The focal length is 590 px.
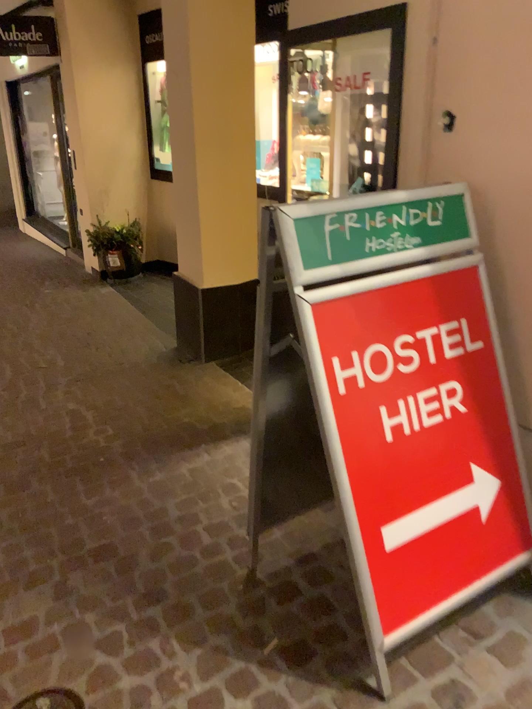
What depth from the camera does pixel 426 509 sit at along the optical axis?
146 centimetres

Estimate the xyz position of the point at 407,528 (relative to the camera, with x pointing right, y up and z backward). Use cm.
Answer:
(35, -44, -142)

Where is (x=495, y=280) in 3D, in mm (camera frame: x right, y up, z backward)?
(647, 188, -1642)

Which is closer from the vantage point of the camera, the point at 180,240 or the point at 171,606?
the point at 171,606

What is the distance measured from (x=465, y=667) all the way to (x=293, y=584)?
549 mm

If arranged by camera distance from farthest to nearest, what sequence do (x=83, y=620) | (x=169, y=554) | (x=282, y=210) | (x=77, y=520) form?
(x=77, y=520)
(x=169, y=554)
(x=83, y=620)
(x=282, y=210)

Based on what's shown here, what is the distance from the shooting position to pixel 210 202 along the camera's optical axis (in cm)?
341

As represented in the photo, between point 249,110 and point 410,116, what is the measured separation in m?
1.81

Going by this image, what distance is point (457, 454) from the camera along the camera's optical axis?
4.96 feet

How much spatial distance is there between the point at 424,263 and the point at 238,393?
6.46ft

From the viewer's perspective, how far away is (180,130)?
328 centimetres

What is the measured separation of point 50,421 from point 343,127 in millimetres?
2104

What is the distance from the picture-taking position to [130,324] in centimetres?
472

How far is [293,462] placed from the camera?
2279 millimetres

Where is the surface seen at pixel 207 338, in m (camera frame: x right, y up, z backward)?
(-0.36, 0.06, -3.69)

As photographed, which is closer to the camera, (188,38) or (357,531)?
(357,531)

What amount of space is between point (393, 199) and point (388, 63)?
69 cm

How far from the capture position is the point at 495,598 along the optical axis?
1671mm

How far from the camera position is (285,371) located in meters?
2.62

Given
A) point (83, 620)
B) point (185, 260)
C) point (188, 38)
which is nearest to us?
point (83, 620)

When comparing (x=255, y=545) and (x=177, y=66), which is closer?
(x=255, y=545)

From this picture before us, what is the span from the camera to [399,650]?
1463 millimetres

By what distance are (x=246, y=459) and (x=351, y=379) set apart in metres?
1.29
